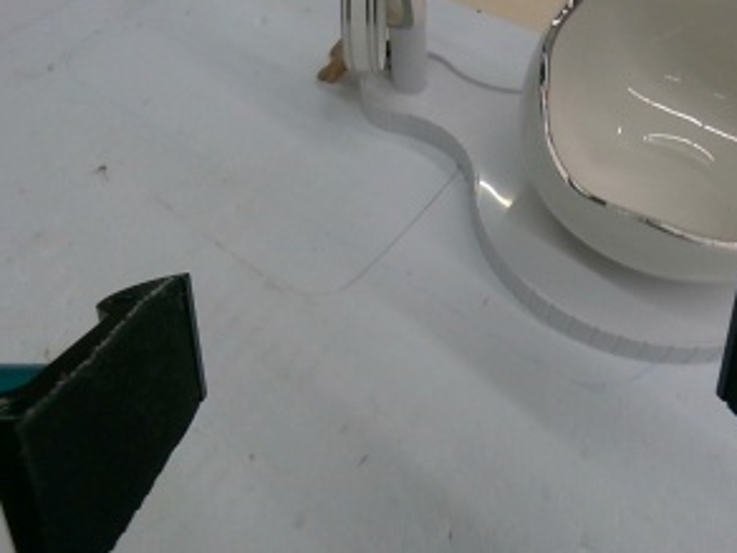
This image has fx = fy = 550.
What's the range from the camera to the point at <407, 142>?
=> ~12.1 inches
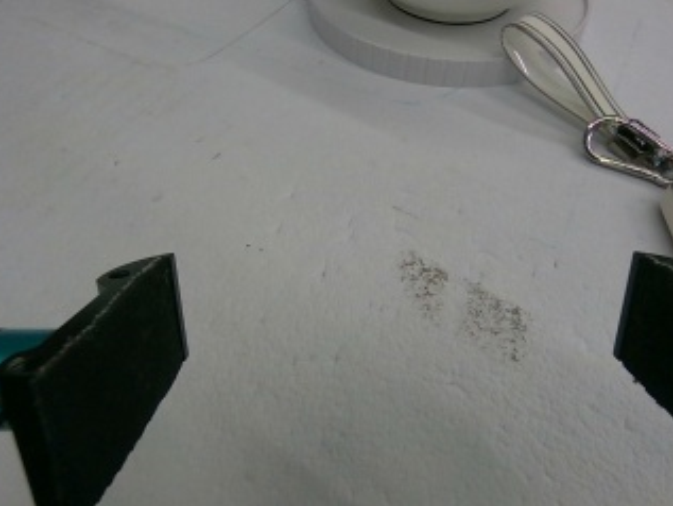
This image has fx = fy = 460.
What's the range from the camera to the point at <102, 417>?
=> ~2.7 inches
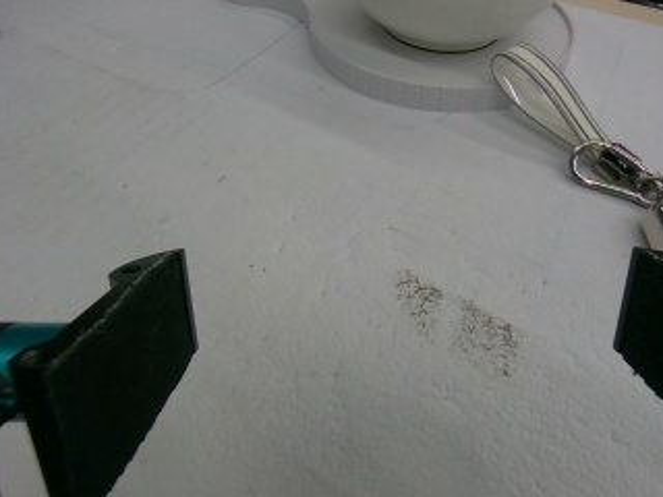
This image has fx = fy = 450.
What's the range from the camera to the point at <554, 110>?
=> ~8.8 inches
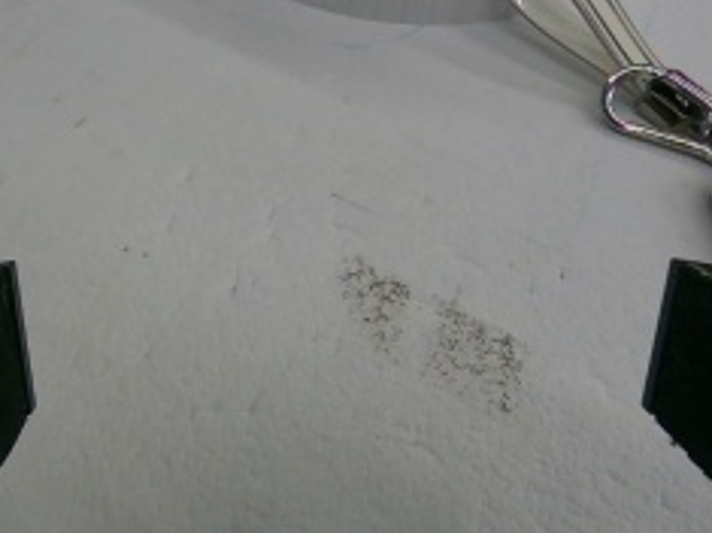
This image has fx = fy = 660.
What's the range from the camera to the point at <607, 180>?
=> ~8.1 inches
